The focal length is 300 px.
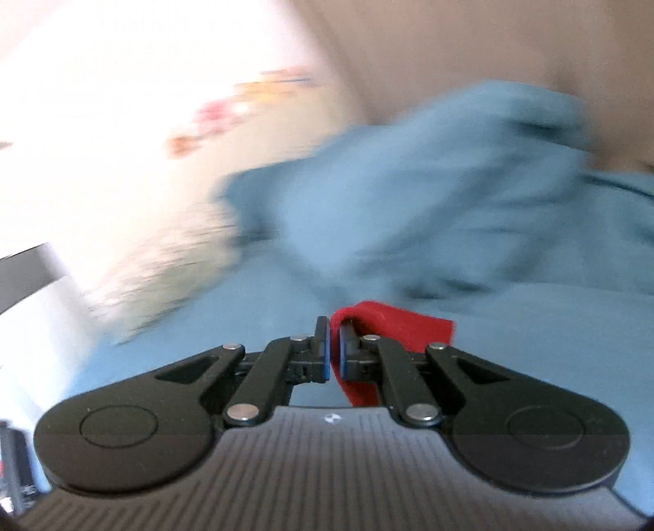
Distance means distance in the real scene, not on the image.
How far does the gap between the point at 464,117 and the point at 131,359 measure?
1082 millimetres

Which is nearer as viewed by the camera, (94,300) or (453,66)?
(453,66)

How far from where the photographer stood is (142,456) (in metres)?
0.038

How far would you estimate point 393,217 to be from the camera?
296mm

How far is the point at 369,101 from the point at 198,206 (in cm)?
91.4

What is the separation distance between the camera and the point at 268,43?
1317 mm

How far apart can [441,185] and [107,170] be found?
5.566 feet

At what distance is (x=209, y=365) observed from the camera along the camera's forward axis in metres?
0.080

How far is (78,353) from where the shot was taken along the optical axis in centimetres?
118.4

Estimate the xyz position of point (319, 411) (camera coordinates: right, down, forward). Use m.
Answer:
(-0.003, 0.033, 0.059)

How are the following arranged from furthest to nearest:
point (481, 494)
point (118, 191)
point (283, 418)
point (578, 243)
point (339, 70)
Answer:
1. point (118, 191)
2. point (339, 70)
3. point (578, 243)
4. point (283, 418)
5. point (481, 494)

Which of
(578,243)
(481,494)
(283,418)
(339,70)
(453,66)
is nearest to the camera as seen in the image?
(481,494)

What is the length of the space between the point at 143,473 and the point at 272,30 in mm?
1816

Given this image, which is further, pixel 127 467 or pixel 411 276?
pixel 411 276

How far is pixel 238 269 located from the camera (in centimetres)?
101.3

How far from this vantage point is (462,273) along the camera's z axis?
289mm

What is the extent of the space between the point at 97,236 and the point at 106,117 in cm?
65.4

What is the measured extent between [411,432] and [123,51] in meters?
1.871

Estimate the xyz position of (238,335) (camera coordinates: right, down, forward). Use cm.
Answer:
(-18.5, 15.5, 56.5)

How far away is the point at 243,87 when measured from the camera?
134.2cm

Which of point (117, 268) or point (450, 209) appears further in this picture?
point (117, 268)

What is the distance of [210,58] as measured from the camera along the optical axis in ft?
4.103

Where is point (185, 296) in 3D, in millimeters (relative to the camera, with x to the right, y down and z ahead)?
(-541, 144, 1025)
